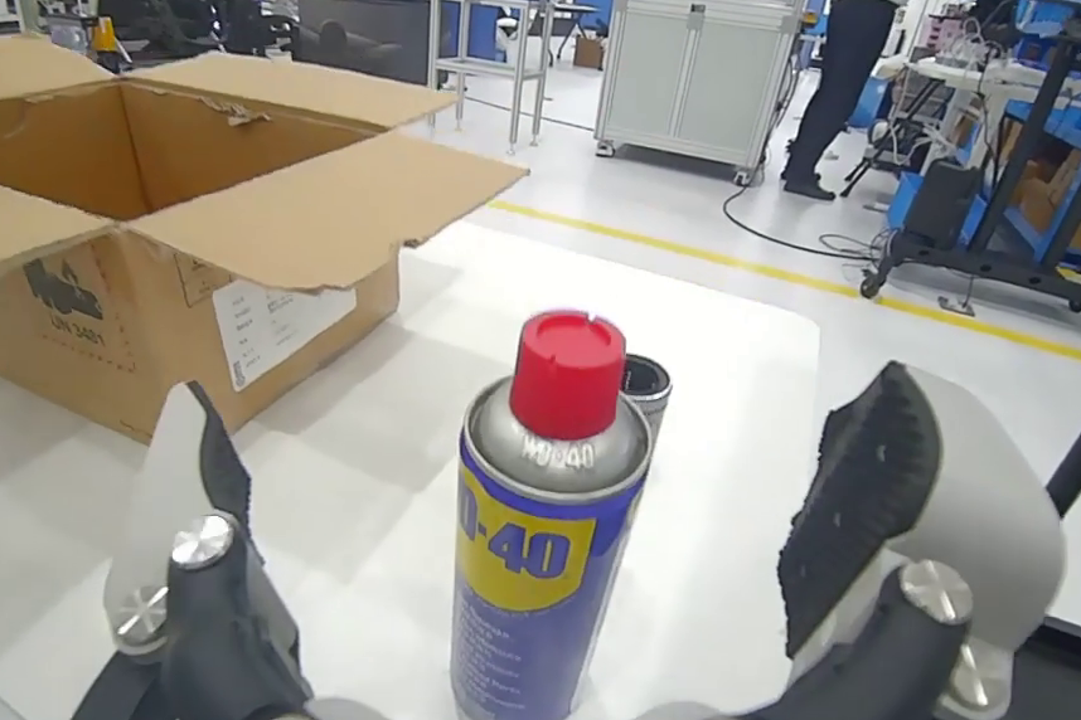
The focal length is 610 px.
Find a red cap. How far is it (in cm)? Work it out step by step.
Pixel: (570, 359)
Endpoints: (556, 439), (580, 312)
Apparent size = √((580 - 556)² + (439 - 312)²) = 129 px
Actual size ≈ 4.0 cm
Depth = focal length · actual size / apparent size = 610 · 4.0 / 129 = 18.9 cm
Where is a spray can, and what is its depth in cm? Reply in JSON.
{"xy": [552, 442], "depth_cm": 18.3}
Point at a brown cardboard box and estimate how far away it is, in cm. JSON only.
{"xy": [98, 238], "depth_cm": 29.7}
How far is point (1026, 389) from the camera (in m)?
1.791
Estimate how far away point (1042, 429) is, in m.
1.609
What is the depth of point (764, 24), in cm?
295.8
